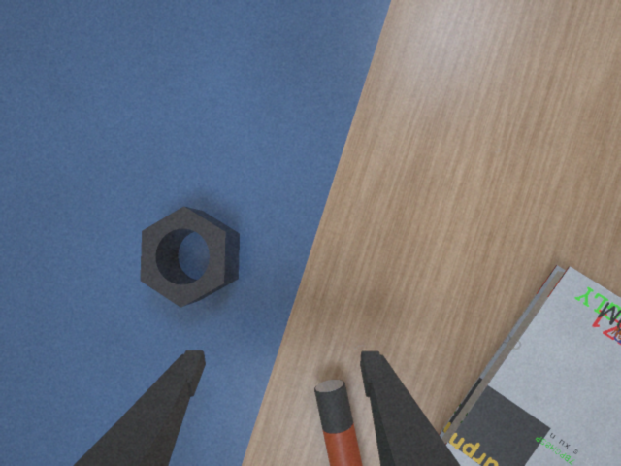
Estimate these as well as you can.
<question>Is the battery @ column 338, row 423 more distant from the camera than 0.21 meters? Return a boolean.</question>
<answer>false</answer>
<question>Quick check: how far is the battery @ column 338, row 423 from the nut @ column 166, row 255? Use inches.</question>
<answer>4.2 inches</answer>
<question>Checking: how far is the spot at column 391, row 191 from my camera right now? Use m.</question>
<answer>0.162 meters</answer>
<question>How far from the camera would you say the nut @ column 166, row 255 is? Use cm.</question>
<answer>16.1 centimeters</answer>
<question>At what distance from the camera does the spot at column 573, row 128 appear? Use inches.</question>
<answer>6.1 inches</answer>
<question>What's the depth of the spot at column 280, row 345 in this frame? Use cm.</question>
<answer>16.5 centimeters</answer>
